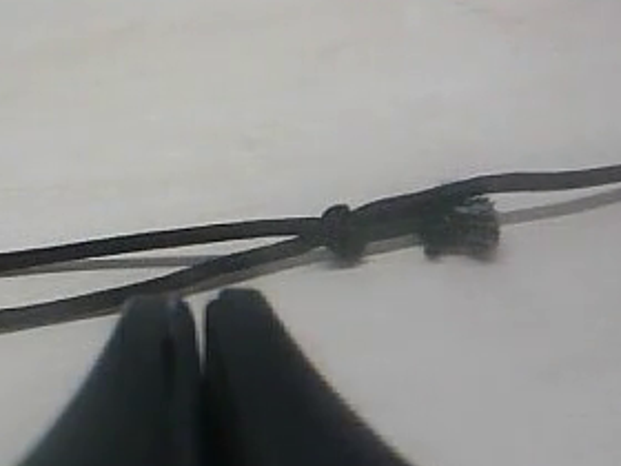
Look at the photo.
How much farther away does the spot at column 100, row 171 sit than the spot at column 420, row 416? 109 millimetres farther.
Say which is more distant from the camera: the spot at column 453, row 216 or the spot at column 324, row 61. It's the spot at column 324, row 61.
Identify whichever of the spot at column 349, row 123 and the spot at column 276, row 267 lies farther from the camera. The more distant is the spot at column 349, row 123.
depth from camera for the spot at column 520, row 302 Roughly 391 millimetres.
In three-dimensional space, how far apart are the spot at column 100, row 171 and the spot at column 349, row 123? 111 millimetres or so.
